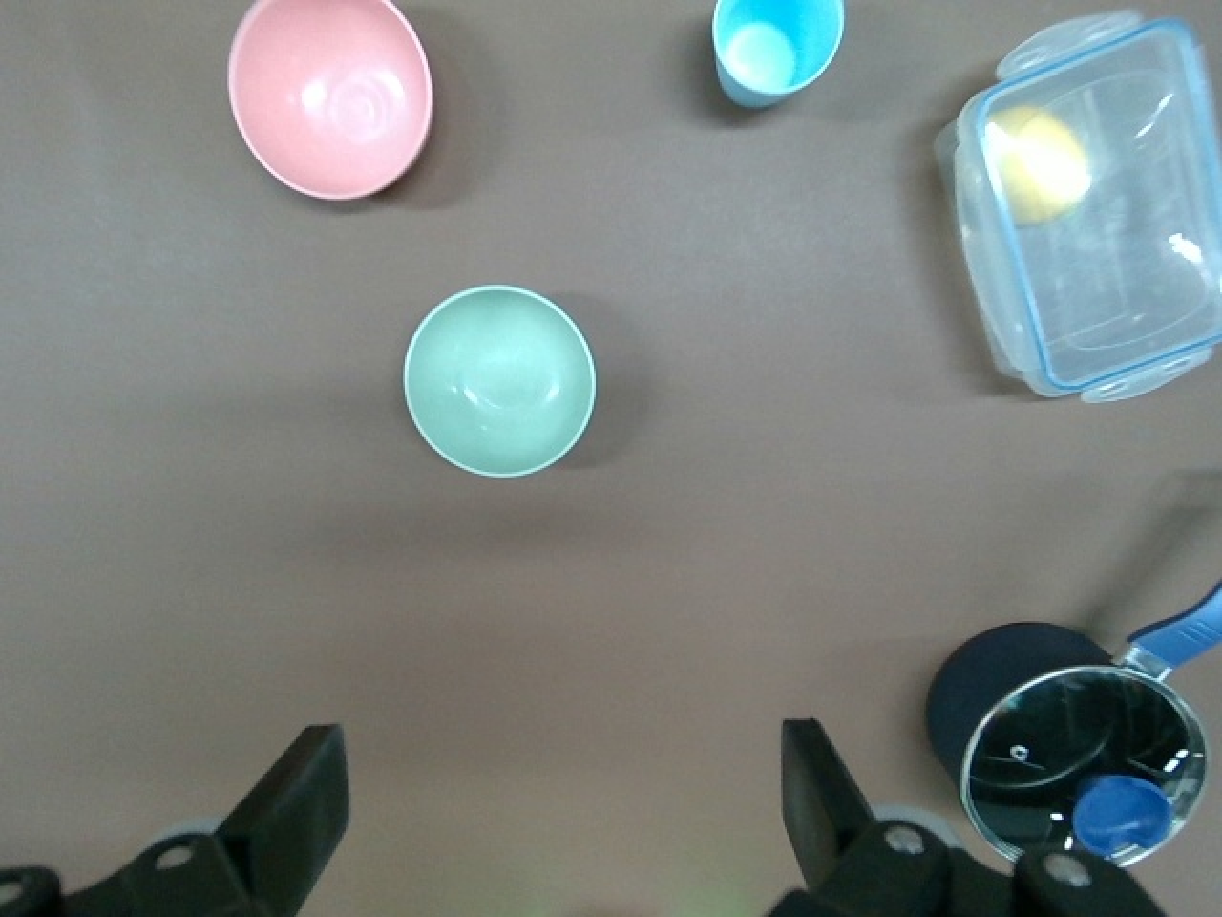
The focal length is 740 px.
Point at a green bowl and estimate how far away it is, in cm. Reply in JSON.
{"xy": [499, 367], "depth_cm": 56.1}
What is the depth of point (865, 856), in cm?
10.2
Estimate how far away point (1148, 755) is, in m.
0.538
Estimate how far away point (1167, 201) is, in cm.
49.8
